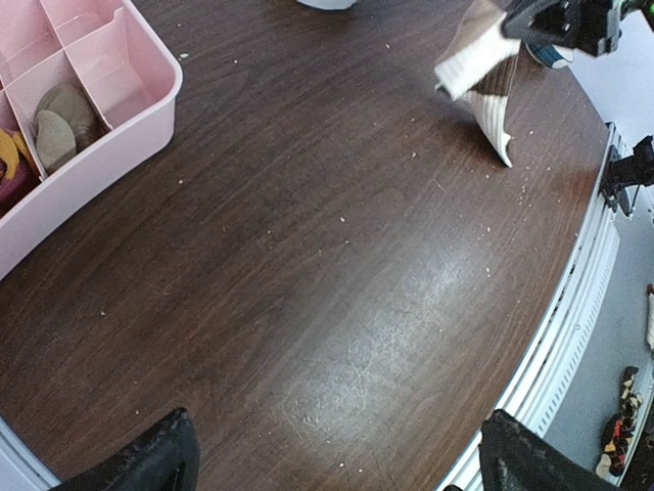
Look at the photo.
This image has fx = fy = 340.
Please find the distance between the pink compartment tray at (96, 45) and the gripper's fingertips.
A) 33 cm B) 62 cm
A
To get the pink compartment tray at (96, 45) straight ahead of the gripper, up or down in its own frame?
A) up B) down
A
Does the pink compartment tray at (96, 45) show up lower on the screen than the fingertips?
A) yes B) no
B
